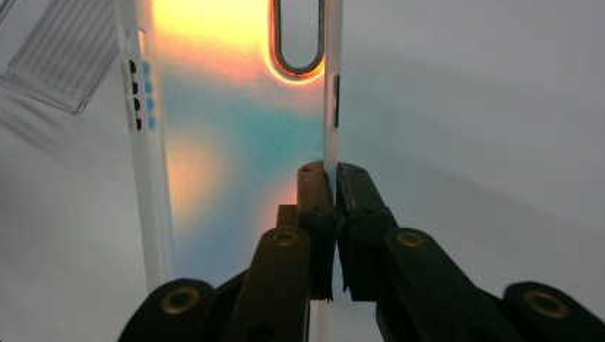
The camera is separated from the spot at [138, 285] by 20.6 centimetres.
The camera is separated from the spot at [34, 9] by 27.7 centimetres.
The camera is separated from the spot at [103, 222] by 22.2 centimetres.
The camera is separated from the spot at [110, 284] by 21.1 centimetres.
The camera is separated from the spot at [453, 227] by 17.2 centimetres.
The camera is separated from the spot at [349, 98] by 20.0 centimetres.
